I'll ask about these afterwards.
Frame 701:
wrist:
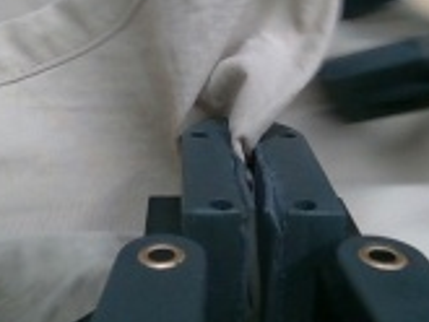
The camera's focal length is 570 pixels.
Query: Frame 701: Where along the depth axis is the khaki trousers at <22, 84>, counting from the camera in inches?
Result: 7.3 inches
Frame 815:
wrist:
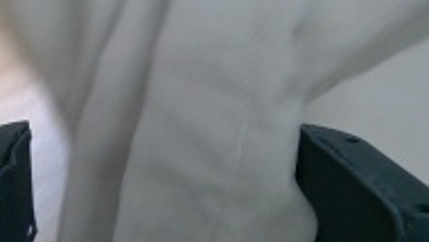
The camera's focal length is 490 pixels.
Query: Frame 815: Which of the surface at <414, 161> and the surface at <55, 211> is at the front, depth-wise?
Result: the surface at <55, 211>
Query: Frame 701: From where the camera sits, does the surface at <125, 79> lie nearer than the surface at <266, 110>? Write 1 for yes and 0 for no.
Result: 0
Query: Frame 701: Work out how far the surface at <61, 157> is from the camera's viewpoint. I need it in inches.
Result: 7.0 inches
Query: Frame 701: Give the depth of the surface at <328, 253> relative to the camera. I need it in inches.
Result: 3.2 inches
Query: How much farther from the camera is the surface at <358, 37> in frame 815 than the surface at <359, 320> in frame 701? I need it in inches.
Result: 3.6 inches
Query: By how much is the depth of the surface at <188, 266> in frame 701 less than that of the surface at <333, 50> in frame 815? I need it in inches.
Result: 3.2 inches
